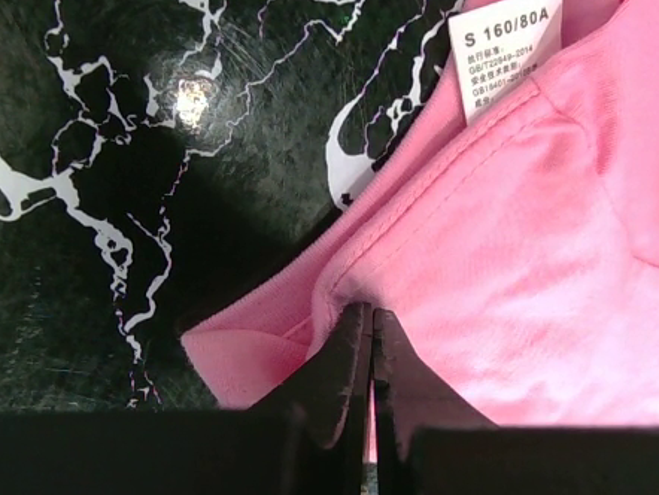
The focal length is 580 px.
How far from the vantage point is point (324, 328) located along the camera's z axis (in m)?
0.14

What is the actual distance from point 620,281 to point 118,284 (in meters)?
0.15

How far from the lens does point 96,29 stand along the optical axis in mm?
106

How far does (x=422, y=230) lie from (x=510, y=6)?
0.06 m

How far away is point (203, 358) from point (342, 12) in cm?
8.2

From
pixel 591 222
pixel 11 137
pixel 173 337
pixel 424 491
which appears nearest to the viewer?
pixel 424 491

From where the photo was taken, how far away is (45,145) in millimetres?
110

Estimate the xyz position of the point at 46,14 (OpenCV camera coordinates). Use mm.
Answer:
(-48, -40, 102)

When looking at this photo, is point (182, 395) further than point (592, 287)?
No

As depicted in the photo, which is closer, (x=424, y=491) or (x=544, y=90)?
(x=424, y=491)

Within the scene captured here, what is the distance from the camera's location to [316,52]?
4.86 inches

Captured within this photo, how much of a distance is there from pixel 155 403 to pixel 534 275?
0.345 feet

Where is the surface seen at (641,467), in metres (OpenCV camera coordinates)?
(0.018, 0.013, 0.032)

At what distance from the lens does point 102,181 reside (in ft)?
0.38

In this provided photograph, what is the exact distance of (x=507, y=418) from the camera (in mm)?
182

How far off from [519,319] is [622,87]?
0.07m

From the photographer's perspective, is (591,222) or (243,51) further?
(591,222)

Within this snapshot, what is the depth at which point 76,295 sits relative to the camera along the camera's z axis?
0.398 ft

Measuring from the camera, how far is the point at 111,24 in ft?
0.35

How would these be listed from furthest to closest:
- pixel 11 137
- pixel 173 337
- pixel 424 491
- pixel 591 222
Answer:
pixel 591 222 > pixel 173 337 > pixel 11 137 > pixel 424 491

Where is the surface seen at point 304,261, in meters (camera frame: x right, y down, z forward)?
(-0.006, 0.003, 0.139)

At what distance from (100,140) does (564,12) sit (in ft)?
0.37

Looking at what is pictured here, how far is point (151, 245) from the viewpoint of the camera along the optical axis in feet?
0.41
